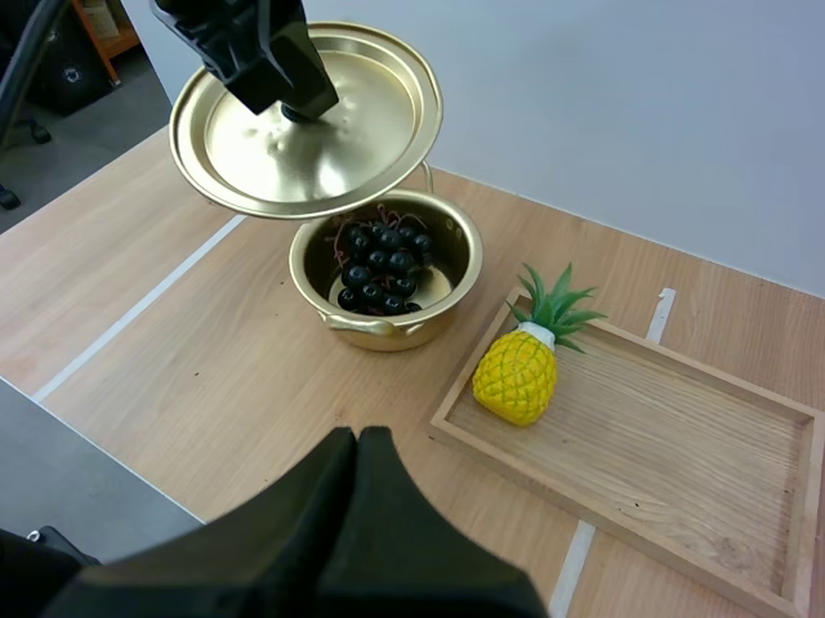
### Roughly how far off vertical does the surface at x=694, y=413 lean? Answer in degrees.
89

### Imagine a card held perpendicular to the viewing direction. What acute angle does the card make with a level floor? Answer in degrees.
38

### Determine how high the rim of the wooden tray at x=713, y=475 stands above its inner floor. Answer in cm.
1.5

